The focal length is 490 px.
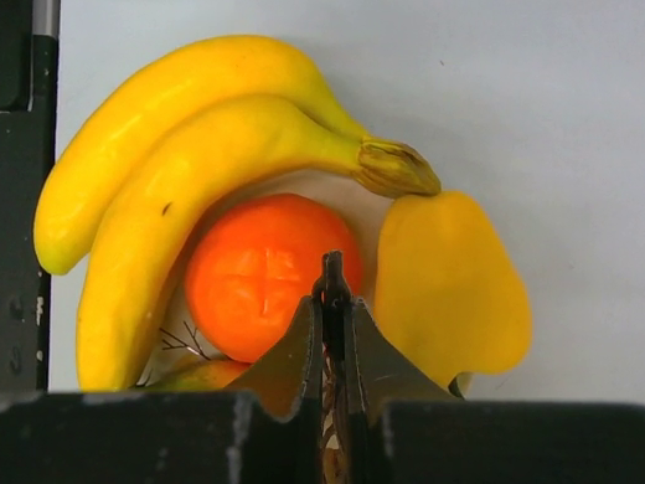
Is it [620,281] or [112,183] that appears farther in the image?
[620,281]

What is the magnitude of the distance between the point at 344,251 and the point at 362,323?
0.11m

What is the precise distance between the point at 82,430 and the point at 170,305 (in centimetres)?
23.8

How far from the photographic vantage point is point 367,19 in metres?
0.28

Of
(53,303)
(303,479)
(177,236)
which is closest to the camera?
(303,479)

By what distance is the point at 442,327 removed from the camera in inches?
8.01

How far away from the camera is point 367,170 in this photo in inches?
8.80

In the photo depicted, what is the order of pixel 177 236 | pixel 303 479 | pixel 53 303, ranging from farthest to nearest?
pixel 53 303 → pixel 177 236 → pixel 303 479

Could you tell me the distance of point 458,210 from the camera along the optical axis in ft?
0.74

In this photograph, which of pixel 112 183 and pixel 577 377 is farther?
pixel 577 377

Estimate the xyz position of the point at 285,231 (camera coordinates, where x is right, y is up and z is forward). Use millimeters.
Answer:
(-16, 5, 216)

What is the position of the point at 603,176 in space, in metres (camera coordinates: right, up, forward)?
(0.168, 0.039, 0.283)

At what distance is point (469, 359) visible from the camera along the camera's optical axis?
0.20 meters

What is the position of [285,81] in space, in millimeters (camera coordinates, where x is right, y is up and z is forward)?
(-16, 72, 220)

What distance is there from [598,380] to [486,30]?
217mm

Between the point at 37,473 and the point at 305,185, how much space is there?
0.789ft

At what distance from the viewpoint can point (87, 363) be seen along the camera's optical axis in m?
0.20

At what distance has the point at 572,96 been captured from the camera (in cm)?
28.3

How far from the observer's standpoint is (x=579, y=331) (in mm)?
279

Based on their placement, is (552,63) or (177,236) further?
(552,63)

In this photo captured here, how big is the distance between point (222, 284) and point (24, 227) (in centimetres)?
13.5

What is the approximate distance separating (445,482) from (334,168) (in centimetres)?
20.3

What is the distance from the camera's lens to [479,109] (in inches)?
11.07
